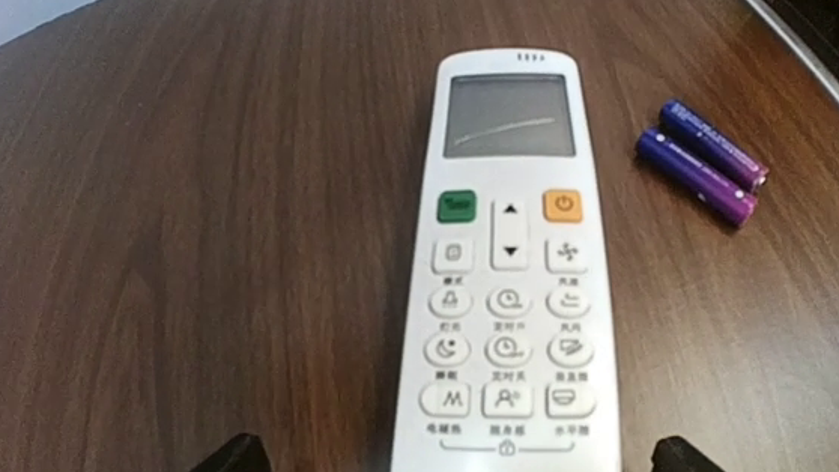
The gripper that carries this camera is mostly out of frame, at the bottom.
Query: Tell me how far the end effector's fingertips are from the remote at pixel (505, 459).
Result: 0.012m
